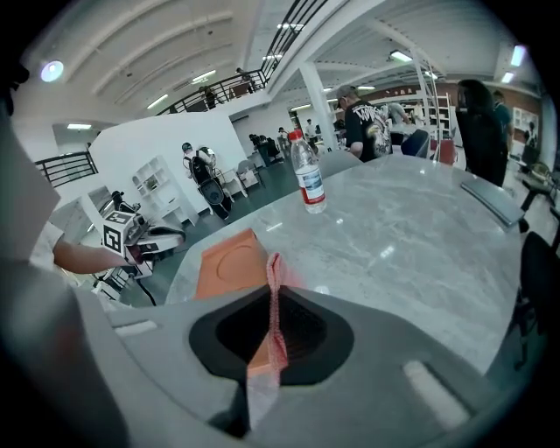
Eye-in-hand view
How far is the cloth at x=273, y=288 from me, looking through this camera?
[a] 0.10 metres [b] 0.22 metres
=> a
what depth is pixel x=206, y=143 at
[a] 4.60 metres [b] 2.65 metres [c] 7.99 metres
=> b
What's the distance to the box at x=230, y=262 from the camera position?
[a] 0.36 metres [b] 0.24 metres [c] 0.16 metres
=> b
Of pixel x=295, y=246 and pixel x=229, y=192, which sits deeper in the scene?
[a] pixel x=295, y=246 [b] pixel x=229, y=192
=> b
Give me the direct distance from pixel x=385, y=216 to the cloth at x=273, y=288.
[a] 0.45 metres [b] 0.64 metres [c] 0.32 metres
=> c
What is the depth value of pixel x=243, y=120?
[a] 3.86 metres [b] 2.14 metres
=> a
